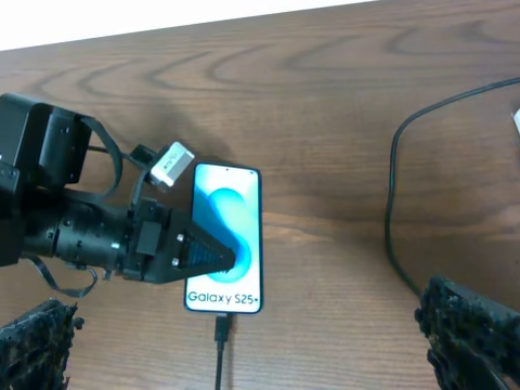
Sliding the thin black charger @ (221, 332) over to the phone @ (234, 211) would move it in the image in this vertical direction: up.
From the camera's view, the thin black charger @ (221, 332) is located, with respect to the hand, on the left.
